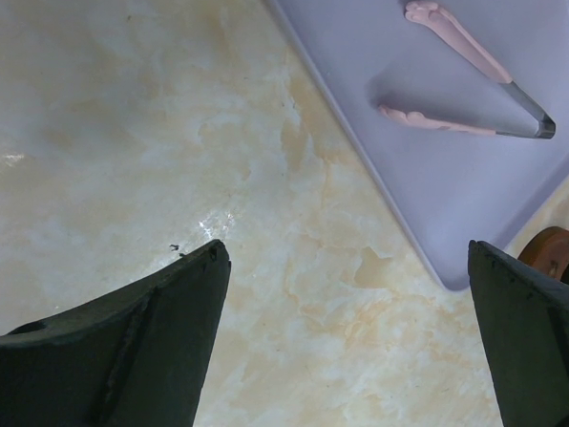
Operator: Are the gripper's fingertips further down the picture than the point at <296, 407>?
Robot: no
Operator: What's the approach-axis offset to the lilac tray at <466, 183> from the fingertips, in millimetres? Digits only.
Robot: 130
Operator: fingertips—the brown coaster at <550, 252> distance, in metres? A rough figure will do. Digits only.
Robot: 0.33
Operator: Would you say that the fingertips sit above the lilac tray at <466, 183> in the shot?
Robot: no
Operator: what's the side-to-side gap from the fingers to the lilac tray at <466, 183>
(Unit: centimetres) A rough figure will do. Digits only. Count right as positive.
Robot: +9
